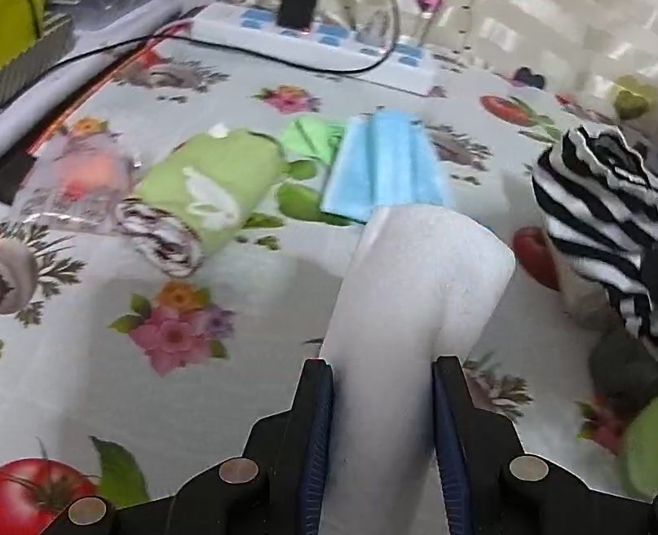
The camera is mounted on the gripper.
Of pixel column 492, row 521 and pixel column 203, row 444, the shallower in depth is pixel column 492, row 521.
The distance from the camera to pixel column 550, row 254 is thirteen inches.
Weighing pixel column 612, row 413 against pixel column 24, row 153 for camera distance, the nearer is pixel column 612, row 413.
